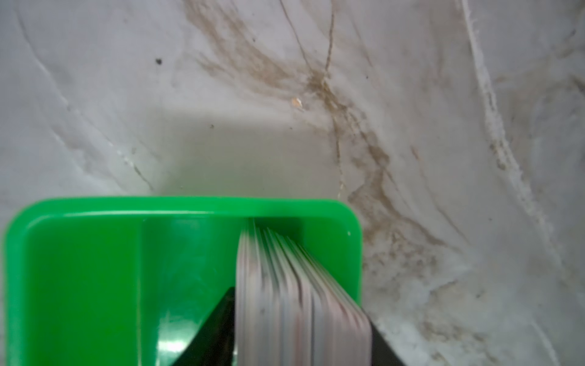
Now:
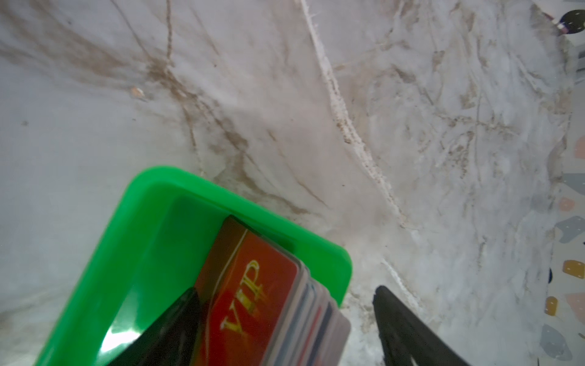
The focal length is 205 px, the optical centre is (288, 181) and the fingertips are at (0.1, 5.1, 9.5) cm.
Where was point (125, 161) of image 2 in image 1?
[279, 167]
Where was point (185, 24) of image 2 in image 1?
[345, 37]
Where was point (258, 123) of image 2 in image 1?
[402, 138]
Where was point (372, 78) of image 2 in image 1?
[541, 92]
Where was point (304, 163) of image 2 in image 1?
[447, 187]
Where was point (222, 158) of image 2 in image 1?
[363, 173]
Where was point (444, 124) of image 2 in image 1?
out of view
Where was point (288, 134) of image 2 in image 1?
[433, 153]
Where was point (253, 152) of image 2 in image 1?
[394, 169]
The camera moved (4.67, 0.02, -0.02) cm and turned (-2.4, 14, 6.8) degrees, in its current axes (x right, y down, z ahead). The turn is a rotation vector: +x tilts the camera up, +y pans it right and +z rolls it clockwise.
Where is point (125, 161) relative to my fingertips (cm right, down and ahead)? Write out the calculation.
In image 1: (279, 167)
Lens distortion: small
Corrected for the turn = (279, 167) rotated by (2.4, -14, -6.8) degrees = (225, 162)
Parallax in x = 225 - 125 = 100 px
Pixels from centre = 225 - 288 = -63 px
Depth = (focal length * move right - pixels from centre * move ahead) / parallax = (205 * 4.67 - (-63) * (-0.02)) / 100 = (957.35 - 1.26) / 100 = 956.09 / 100 = 9.6 cm
Right of the camera = (x - centre x) * depth / focal length = (125 - 288) * 9.6 / 205 = -7.6 cm
Down from the camera = (y - centre y) * depth / focal length = (161 - 181) * 9.6 / 205 = -0.9 cm
Offset = (right, down, depth) - fingertips = (-7.6, -0.9, 9.6) - (0.1, 5.1, 9.5) = (-7.7, -6.0, 0.1) cm
Would closing now pinch that exact spot? no
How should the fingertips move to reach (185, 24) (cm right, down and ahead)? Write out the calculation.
In image 1: (345, 37)
Lens distortion: small
Corrected for the turn = (345, 37) rotated by (2.4, -14, -6.8) degrees = (277, 25)
Parallax in x = 277 - 185 = 92 px
Pixels from centre = 277 - 288 = -11 px
Depth = (focal length * move right - pixels from centre * move ahead) / parallax = (205 * 4.67 - (-11) * (-0.02)) / 92 = (957.35 - 0.22) / 92 = 957.13 / 92 = 10.4 cm
Right of the camera: about -5.2 cm
Down from the camera: about -7.4 cm
Offset = (right, down, depth) - fingertips = (-5.2, -7.4, 10.4) - (0.1, 5.1, 9.5) = (-5.3, -12.5, 0.9) cm
Would closing now pinch that exact spot? no
